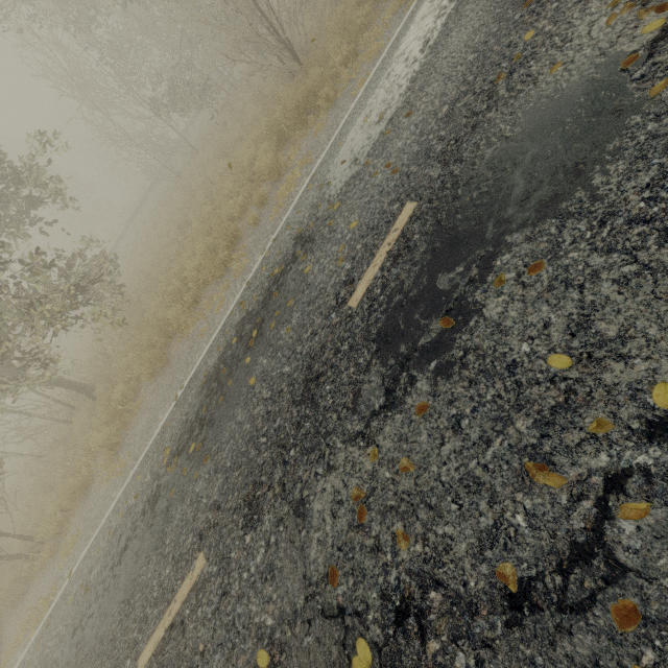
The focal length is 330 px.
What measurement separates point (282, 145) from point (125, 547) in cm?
1050

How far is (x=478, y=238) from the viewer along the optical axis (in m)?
3.23

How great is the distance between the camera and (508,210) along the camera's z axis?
313 centimetres

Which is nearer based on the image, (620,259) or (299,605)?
(620,259)

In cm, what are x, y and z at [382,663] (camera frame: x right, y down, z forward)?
(34, 228, 231)

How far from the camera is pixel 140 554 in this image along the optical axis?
505 centimetres

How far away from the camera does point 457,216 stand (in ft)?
11.6

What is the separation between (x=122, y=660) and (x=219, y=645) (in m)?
2.11

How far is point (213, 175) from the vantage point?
47.1 ft

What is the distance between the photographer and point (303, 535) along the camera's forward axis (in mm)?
3162

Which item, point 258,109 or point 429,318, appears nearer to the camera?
point 429,318

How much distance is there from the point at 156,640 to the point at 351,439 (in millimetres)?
3511

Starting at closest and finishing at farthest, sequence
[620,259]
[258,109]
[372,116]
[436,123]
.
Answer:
[620,259] < [436,123] < [372,116] < [258,109]

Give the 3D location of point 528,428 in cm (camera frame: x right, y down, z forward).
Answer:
(135, 65, 231)

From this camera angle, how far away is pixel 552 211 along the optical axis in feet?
9.32

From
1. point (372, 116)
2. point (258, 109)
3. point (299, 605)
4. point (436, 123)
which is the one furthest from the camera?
point (258, 109)

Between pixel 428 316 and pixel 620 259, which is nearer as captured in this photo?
pixel 620 259

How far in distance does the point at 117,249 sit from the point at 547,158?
107 ft

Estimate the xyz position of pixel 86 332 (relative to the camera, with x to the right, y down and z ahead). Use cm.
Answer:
(-1502, -9, 2023)

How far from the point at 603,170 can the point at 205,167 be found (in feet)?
56.8

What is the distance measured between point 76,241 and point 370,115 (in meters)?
12.6

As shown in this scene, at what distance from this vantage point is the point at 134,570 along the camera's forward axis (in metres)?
4.98

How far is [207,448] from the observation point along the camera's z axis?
5.03 m
